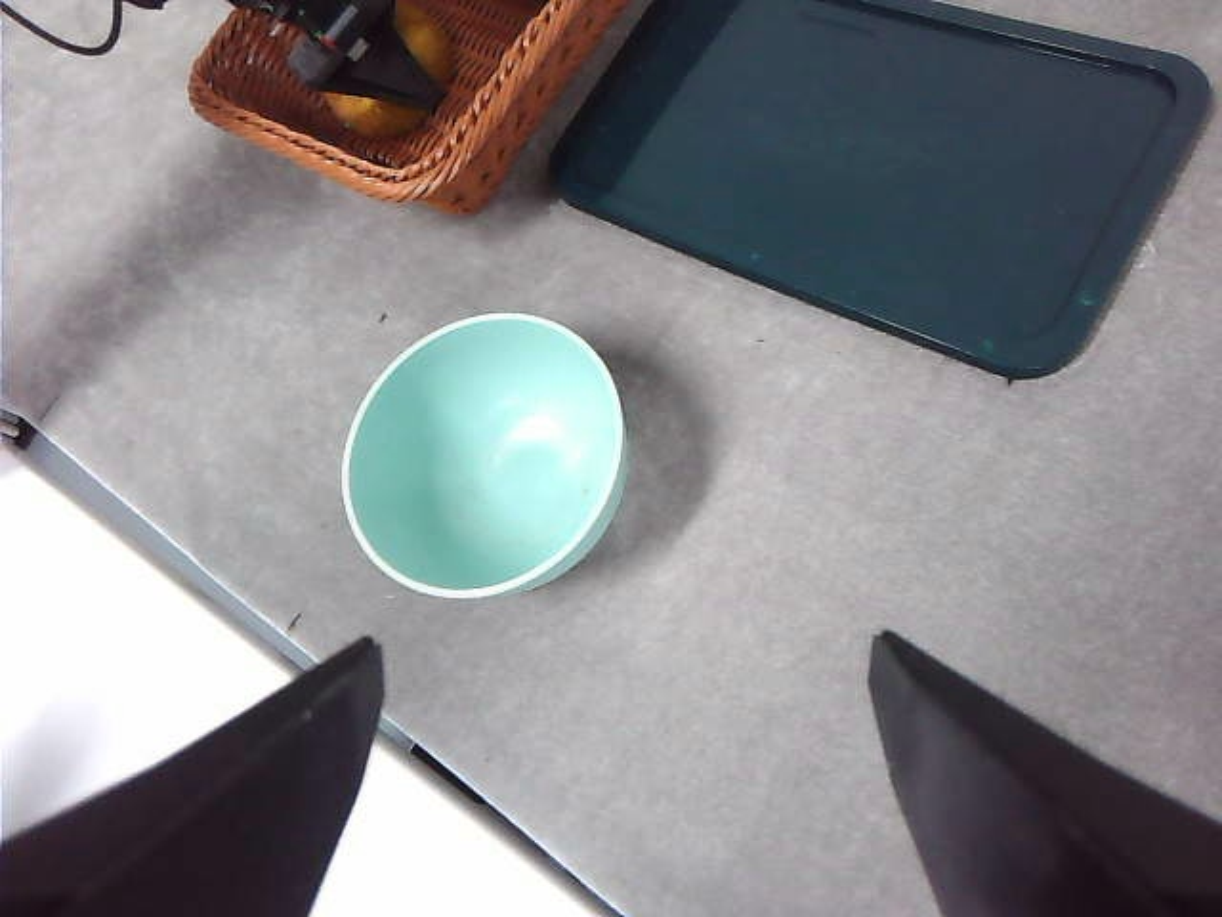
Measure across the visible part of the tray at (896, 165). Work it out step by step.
Real size: about 27.1 cm
Opposite edges: (627, 40), (1143, 236)
Size in the image = sqrt((1143 - 627)^2 + (236 - 40)^2) = 552 px
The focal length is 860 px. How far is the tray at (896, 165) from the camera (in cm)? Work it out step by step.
Distance = focal length * real size / size in the image = 860 * 27.1 / 552 = 42.2 cm
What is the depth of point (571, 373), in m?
0.37
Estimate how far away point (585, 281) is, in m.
0.42
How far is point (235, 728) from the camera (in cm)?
9.4
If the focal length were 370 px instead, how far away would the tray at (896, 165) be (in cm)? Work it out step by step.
Distance = focal length * real size / size in the image = 370 * 27.1 / 552 = 18.2 cm
